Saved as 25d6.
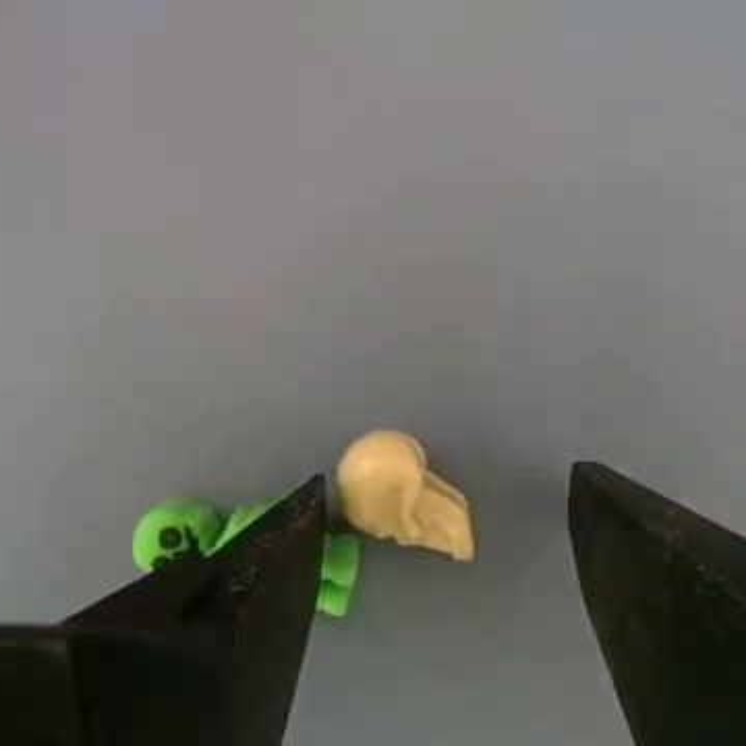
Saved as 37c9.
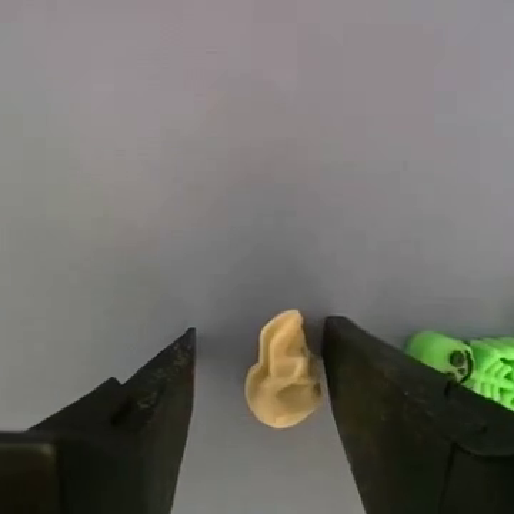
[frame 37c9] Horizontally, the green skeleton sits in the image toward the right.
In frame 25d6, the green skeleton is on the left.
